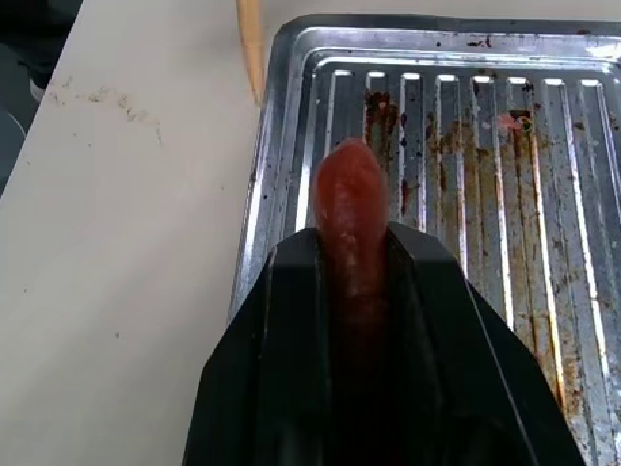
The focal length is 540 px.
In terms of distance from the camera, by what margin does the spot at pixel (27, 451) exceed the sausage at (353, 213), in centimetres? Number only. 6.3
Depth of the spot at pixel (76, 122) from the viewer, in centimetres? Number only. 19.9
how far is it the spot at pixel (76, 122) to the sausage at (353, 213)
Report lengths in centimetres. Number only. 15.1
